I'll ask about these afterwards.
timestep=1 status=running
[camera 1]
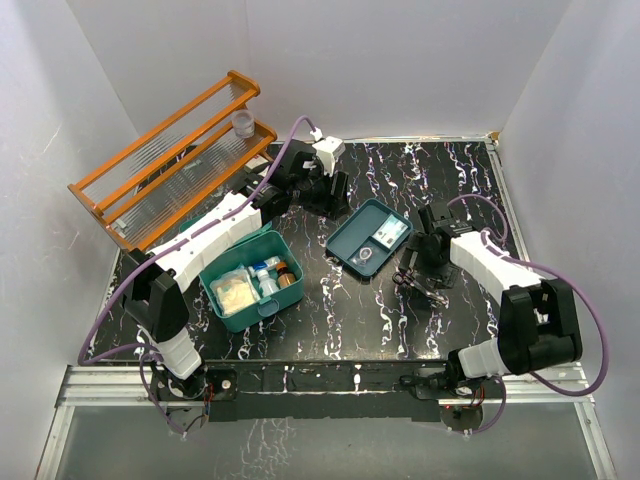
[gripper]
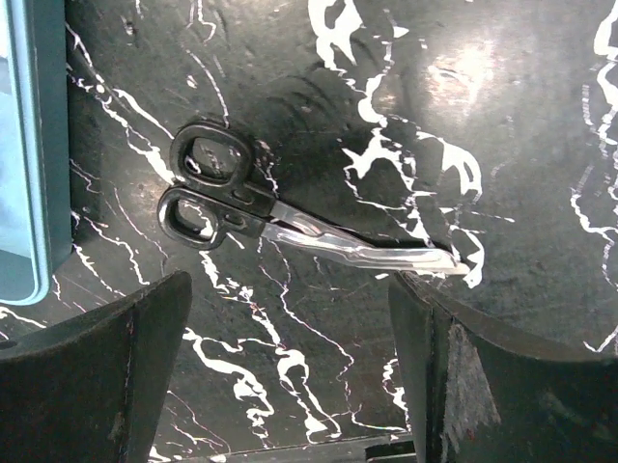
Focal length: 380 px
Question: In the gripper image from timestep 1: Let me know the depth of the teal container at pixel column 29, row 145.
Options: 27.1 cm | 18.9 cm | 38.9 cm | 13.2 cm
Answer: 13.2 cm

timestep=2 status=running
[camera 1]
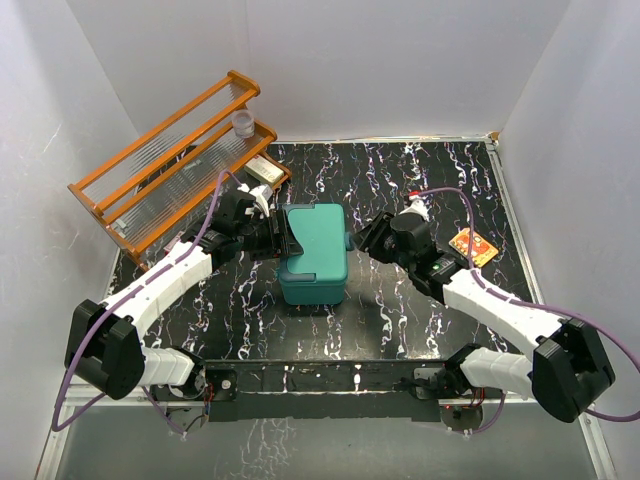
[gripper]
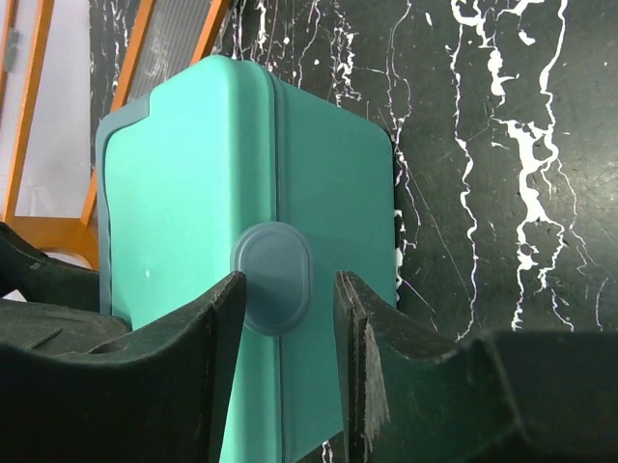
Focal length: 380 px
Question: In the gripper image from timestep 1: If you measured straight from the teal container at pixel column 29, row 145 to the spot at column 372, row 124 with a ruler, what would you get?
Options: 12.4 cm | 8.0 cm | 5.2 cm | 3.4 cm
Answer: 12.4 cm

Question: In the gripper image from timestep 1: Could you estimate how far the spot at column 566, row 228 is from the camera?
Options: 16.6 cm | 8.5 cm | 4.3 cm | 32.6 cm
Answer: 16.6 cm

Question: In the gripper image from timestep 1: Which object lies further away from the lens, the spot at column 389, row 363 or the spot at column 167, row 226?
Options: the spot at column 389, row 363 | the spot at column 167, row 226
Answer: the spot at column 389, row 363

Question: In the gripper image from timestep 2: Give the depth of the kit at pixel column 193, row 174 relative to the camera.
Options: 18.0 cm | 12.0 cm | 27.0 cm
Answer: 18.0 cm

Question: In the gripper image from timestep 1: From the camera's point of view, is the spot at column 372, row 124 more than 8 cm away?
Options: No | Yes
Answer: Yes

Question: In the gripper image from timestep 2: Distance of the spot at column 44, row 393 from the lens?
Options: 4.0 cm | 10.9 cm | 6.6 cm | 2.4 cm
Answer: 4.0 cm

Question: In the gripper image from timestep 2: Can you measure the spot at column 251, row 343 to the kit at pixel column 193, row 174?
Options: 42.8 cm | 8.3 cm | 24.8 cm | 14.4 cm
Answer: 8.3 cm

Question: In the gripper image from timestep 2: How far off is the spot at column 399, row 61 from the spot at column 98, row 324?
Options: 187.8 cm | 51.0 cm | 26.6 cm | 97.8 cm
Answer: 26.6 cm

